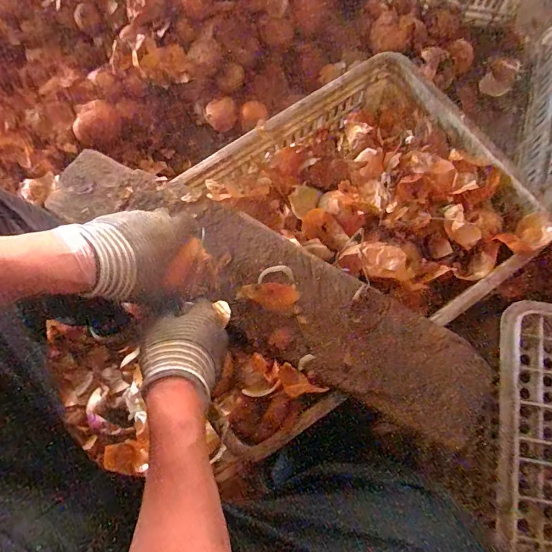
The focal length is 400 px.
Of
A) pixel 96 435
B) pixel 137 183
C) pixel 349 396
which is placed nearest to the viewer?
pixel 349 396

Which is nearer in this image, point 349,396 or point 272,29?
point 349,396

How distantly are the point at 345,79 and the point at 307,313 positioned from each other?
0.349 m

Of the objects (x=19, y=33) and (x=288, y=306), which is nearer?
(x=288, y=306)

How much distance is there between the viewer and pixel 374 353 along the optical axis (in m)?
0.471

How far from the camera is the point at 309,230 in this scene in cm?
56.5

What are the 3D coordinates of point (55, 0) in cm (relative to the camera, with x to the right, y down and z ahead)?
(-46.2, -57.8, 84.9)

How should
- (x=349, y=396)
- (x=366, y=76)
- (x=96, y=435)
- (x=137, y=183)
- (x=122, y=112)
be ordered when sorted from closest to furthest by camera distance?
(x=349, y=396)
(x=137, y=183)
(x=366, y=76)
(x=96, y=435)
(x=122, y=112)

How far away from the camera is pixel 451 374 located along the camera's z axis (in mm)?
466

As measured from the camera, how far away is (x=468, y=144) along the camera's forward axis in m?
0.568

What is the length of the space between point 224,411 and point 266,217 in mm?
264

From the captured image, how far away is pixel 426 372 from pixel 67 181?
516 mm

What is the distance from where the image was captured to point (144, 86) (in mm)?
850

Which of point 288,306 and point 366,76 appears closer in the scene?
point 288,306

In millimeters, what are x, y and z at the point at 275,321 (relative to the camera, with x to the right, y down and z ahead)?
(-1, 54, 486)

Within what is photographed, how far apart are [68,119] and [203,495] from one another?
0.836 m

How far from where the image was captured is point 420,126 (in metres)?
0.577

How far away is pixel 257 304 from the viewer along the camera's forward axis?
49.2 centimetres

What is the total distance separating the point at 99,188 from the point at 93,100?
41.6 cm

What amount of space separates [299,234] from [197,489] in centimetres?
34.9

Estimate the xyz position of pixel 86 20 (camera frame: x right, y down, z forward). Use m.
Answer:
(-0.400, -0.540, 0.854)

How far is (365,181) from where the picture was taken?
0.572m

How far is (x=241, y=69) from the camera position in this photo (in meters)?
0.890
